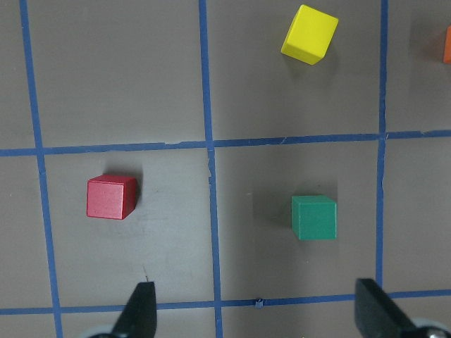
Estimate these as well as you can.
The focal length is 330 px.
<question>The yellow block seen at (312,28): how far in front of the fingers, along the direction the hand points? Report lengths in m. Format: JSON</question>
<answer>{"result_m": 0.260}</answer>
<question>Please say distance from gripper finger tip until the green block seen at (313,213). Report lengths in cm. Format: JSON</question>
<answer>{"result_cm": 28.1}</answer>
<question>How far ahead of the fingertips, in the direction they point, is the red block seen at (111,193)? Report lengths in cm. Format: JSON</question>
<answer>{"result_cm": 25.7}</answer>
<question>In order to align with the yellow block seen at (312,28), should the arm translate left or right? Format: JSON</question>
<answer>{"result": "right"}</answer>
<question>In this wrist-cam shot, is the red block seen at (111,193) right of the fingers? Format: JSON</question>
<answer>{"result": false}</answer>
